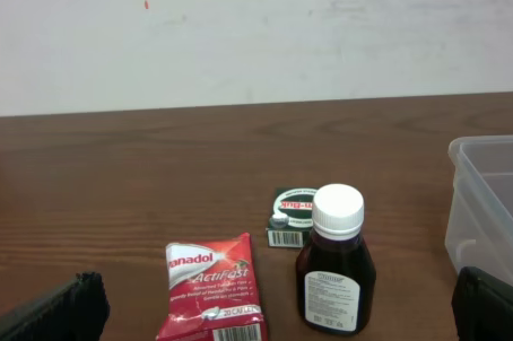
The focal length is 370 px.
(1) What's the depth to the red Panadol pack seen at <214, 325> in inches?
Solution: ~9 in
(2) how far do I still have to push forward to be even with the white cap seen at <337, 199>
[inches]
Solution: ~4 in
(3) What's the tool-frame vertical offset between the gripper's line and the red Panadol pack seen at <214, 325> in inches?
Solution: 5 in down
